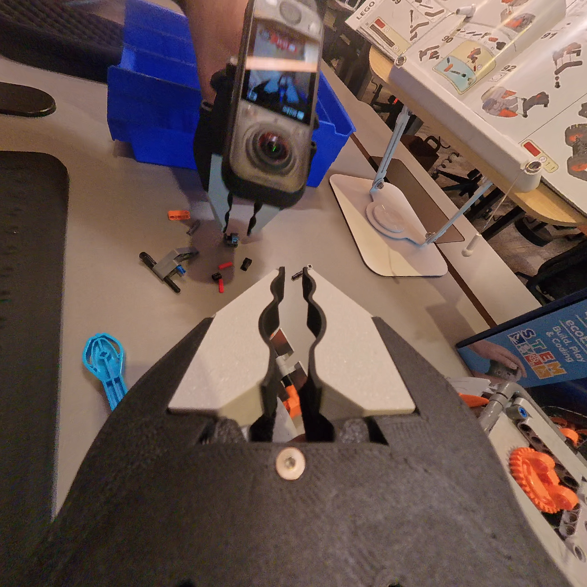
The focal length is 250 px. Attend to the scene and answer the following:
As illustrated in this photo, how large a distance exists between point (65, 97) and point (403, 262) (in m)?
0.532

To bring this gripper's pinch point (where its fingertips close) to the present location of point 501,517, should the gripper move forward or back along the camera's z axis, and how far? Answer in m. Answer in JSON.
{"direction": "back", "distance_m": 0.107}

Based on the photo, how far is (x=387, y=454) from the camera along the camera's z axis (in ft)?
0.167

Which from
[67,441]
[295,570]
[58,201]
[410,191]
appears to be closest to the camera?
[295,570]

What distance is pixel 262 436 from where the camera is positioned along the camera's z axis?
6.80 inches

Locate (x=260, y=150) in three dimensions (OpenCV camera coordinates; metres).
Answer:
(-0.016, -0.069, 0.120)

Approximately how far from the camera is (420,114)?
0.974ft

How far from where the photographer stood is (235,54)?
0.179 m

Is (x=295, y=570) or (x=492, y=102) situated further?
(x=492, y=102)

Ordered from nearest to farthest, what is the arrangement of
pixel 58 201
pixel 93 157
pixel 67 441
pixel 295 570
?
pixel 295 570
pixel 67 441
pixel 58 201
pixel 93 157

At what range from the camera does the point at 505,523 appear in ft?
0.148

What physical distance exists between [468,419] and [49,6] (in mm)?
682

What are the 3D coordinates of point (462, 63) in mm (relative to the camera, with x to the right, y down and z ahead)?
(185, -251, 269)

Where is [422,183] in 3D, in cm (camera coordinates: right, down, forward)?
(29.3, -25.1, 56.1)

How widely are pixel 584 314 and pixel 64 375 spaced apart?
1.406 feet

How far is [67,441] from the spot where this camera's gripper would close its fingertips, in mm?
193

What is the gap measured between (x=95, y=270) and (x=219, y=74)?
0.198 meters

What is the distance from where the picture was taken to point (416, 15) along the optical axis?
30.3 cm

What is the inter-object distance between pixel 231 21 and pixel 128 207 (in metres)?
0.202

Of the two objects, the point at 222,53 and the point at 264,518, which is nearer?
the point at 264,518

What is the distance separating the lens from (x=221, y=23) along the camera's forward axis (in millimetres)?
172

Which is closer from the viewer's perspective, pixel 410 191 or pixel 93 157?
pixel 93 157

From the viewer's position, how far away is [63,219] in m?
0.241

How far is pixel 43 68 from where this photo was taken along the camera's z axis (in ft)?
1.158

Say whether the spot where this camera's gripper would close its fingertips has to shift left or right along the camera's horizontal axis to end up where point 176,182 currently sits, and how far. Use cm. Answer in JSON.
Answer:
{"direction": "left", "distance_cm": 15.4}

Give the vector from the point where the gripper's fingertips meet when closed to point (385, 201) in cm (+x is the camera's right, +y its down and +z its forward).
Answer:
(16.7, -15.4, 29.9)

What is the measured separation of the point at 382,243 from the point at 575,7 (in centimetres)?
29.0
